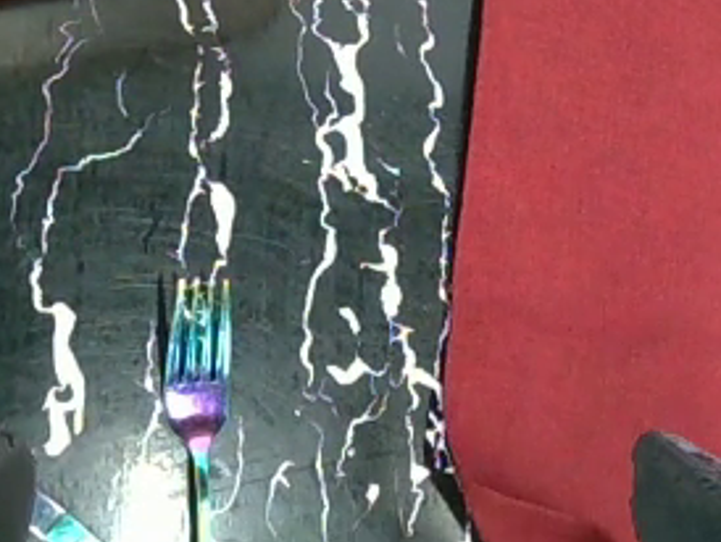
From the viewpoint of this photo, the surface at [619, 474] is 44.1 centimeters away.
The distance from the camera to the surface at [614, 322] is 44.8 centimeters.
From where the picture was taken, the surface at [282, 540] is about 38.1 centimeters away.
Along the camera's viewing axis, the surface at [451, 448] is 41.2 centimeters out.
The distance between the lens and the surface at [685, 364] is 46.0 centimeters.
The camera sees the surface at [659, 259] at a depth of 45.9 centimeters.
